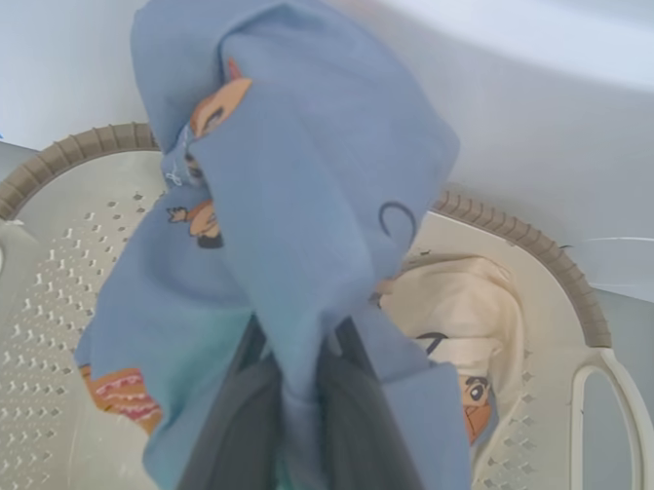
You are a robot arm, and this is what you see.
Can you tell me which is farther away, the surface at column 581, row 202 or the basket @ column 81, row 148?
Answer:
The surface at column 581, row 202
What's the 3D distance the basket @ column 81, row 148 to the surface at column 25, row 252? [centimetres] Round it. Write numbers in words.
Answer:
Five centimetres
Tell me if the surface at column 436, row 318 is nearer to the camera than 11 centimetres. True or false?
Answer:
False
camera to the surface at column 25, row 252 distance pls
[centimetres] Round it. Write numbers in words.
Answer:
Nineteen centimetres
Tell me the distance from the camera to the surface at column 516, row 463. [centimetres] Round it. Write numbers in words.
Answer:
Twenty-six centimetres
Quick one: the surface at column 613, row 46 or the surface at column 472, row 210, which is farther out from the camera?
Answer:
The surface at column 472, row 210
